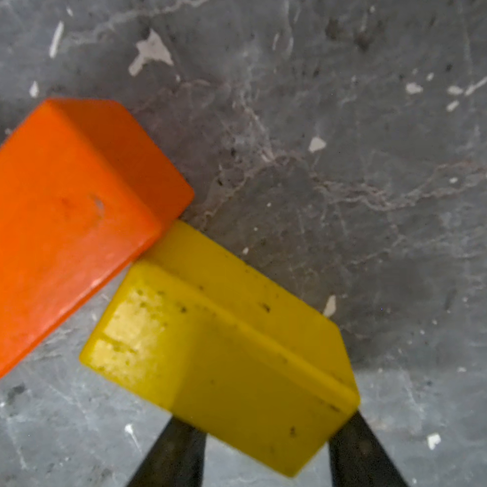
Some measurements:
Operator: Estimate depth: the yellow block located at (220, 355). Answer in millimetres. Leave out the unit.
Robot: 71
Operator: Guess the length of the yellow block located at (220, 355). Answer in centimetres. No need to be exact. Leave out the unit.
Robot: 6
